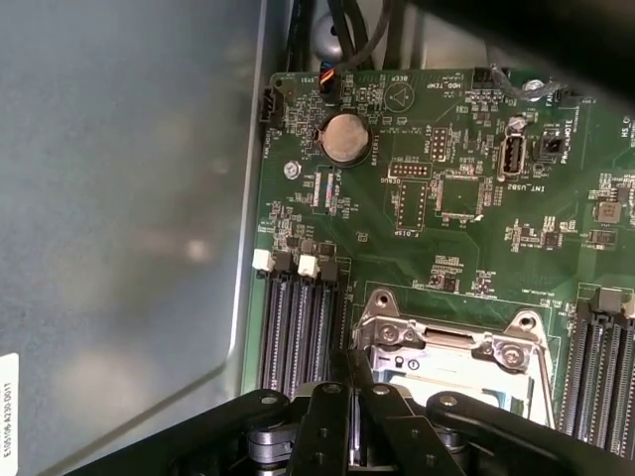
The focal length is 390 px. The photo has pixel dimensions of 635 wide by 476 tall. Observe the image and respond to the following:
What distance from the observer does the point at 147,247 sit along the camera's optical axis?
4.84 inches

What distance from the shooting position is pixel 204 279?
15.5cm

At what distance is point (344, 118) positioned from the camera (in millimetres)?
162

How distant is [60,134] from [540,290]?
0.16 m

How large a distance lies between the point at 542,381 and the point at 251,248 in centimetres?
12.8

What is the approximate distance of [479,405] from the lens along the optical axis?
3.99 inches

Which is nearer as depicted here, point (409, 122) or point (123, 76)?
point (123, 76)

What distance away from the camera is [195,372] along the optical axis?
0.512 feet

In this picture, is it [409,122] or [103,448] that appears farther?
[409,122]

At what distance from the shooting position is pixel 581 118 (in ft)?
0.46

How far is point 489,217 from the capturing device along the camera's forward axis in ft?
0.50

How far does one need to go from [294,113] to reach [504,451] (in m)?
0.15

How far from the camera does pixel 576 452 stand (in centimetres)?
7.7

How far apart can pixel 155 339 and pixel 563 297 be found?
0.15 m

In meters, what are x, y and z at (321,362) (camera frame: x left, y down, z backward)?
(-0.002, 0.052, -0.171)

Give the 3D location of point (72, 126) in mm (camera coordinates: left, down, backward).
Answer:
(59, -28, -93)

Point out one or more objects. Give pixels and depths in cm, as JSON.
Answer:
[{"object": "motherboard", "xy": [417, 199], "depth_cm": 16.0}]
